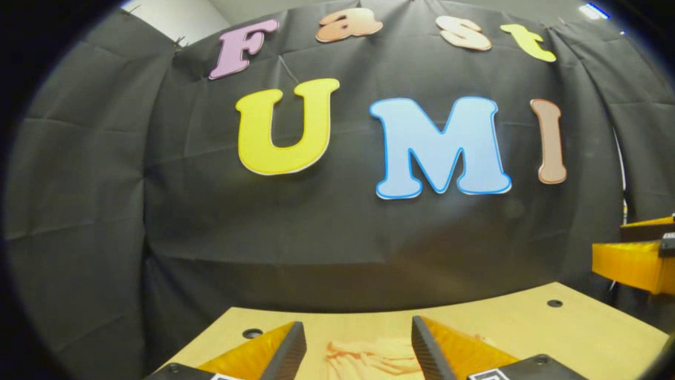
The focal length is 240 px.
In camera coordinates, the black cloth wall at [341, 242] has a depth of 0.645m.
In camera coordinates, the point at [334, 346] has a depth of 0.429m.
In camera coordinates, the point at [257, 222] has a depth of 0.682m.
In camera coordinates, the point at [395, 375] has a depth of 0.302m.
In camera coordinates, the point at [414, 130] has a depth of 0.628m.
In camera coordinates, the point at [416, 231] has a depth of 0.613m.
